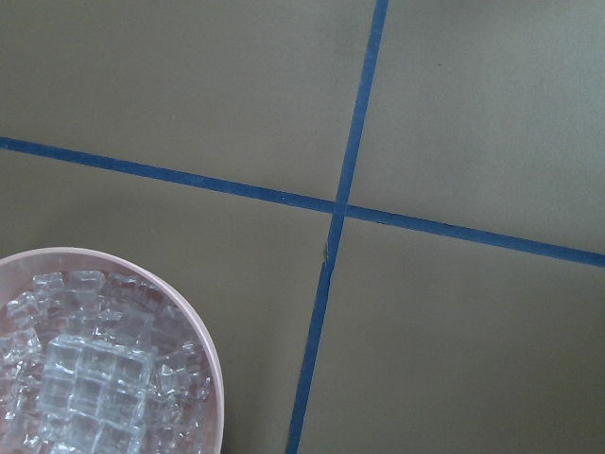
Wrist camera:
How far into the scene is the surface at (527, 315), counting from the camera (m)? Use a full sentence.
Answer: Seen from the camera, the surface at (527, 315) lies at a depth of 0.350 m.
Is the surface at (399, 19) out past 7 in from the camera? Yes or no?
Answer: yes
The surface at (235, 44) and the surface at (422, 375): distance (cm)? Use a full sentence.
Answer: The straight-line distance between the surface at (235, 44) and the surface at (422, 375) is 31.4 cm.
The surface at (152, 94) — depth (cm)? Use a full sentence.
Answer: The distance from the camera to the surface at (152, 94) is 37.1 cm.
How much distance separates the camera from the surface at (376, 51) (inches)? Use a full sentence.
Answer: From the viewpoint of this photo, the surface at (376, 51) is 14.4 in away.
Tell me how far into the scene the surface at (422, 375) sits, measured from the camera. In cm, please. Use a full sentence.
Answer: The surface at (422, 375) lies at roughly 35.0 cm from the camera.
